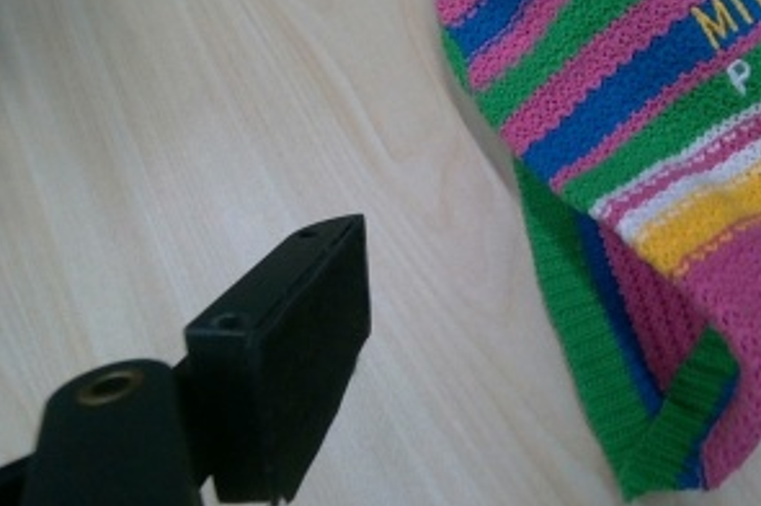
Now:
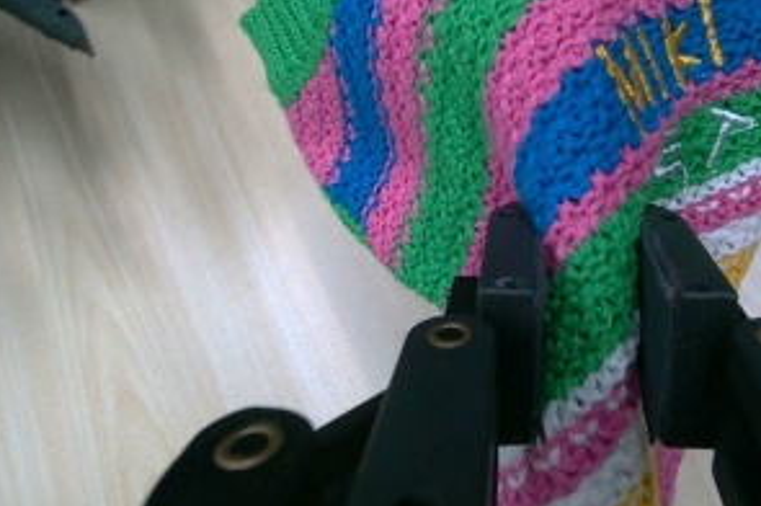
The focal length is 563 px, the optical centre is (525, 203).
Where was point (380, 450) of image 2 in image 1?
on the gripper
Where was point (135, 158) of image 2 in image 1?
[6, 90]
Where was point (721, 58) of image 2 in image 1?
moved
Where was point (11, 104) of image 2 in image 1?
out of view
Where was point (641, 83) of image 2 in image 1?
moved
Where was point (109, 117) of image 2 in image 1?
out of view
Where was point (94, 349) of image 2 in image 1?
out of view
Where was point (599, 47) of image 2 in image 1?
moved
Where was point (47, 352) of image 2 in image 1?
out of view
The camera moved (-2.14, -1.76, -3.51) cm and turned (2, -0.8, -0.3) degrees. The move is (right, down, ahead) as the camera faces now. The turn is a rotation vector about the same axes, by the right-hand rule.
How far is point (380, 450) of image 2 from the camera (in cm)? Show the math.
Same point in image 1: it moves with the camera, so can't triangulate
Estimated depth ≈ 5.0 cm
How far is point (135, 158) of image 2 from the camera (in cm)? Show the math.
Same point in image 1: (6, 90)
Lens distortion: small
Corrected for the turn = (6, 90) rotated by (-2, 0.8, 0.3) degrees = (24, 109)
Shift in x = 24 - 135 = -111 px
Pixels from centre = 24 - 525 = -501 px
Depth = (focal length · move right - pixels from centre · move ahead) / shift = (563 · (-2.14) - (-501) · (-3.51)) / (-111) = (-1204.82 - 1758.51) / (-111) = -2963.33 / (-111) = 26.7 cm
